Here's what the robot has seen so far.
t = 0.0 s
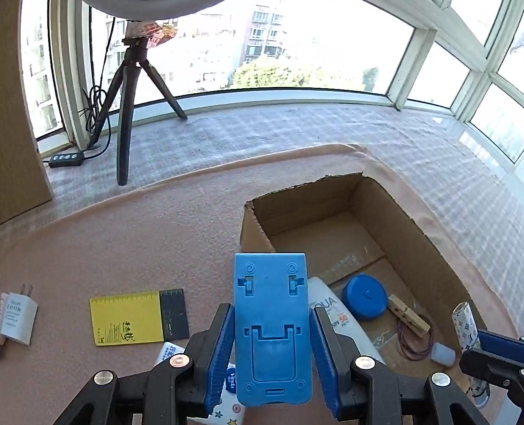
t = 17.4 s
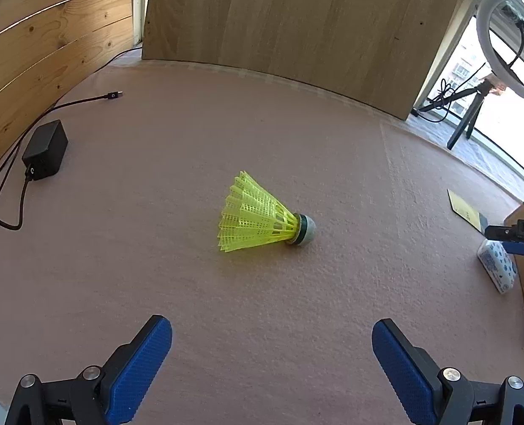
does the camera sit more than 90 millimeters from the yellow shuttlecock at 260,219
Yes
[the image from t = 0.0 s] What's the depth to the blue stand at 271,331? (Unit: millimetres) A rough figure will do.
About 111 millimeters
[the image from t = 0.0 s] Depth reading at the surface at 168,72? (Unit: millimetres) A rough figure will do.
About 423 millimeters
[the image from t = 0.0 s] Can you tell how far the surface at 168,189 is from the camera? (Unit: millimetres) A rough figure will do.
About 319 millimeters
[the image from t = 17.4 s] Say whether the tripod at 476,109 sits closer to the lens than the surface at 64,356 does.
No
